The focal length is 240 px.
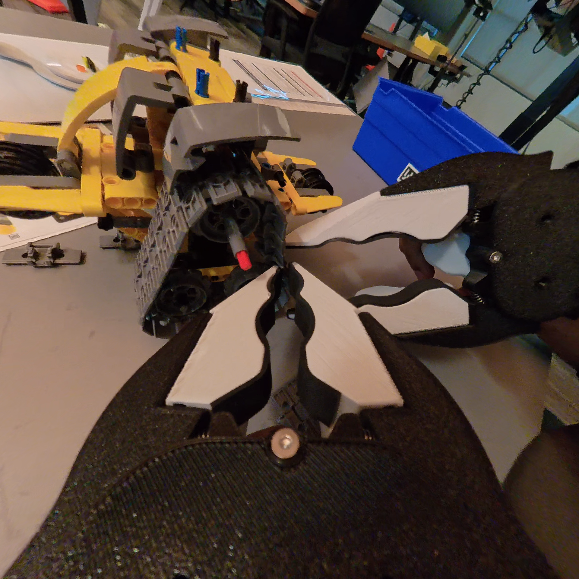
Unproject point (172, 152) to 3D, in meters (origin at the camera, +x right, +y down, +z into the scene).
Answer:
(-0.043, -0.051, 0.090)

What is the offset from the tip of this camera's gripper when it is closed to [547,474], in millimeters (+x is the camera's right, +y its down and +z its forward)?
(201, 158, 36)

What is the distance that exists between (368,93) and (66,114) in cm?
337.3

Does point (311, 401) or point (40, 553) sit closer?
point (40, 553)

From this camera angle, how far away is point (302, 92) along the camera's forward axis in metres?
0.523

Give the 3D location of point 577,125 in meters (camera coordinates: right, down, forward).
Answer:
(4.954, -2.829, 4.185)

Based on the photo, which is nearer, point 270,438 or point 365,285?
point 270,438

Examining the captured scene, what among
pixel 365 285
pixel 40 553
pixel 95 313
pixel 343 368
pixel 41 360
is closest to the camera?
pixel 40 553

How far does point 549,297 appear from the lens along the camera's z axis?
0.120 meters

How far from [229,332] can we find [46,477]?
116 millimetres

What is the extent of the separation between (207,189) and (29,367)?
13.8cm

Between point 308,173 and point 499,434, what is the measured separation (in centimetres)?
27.4

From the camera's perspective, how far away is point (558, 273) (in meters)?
0.116

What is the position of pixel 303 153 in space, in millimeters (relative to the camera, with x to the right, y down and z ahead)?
(21, -208, 372)

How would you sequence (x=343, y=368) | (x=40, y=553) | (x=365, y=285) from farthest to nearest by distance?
(x=365, y=285)
(x=343, y=368)
(x=40, y=553)

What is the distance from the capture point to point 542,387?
10.28 inches

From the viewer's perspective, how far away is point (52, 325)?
0.469 feet

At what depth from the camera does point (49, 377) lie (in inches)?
5.10

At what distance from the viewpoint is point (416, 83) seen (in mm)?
3806

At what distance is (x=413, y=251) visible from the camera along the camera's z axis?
181mm

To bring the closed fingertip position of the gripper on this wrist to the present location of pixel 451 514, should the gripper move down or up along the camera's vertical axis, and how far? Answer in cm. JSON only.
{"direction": "down", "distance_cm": 5.4}

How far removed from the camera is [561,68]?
3940 millimetres

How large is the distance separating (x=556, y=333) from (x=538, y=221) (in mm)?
151

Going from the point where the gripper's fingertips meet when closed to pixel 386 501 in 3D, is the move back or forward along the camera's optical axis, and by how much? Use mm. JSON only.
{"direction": "back", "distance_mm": 109}

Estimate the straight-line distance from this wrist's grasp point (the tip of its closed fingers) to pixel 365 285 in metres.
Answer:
0.131

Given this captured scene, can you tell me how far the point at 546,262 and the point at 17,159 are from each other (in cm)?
25.4

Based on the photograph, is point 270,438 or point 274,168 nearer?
point 270,438
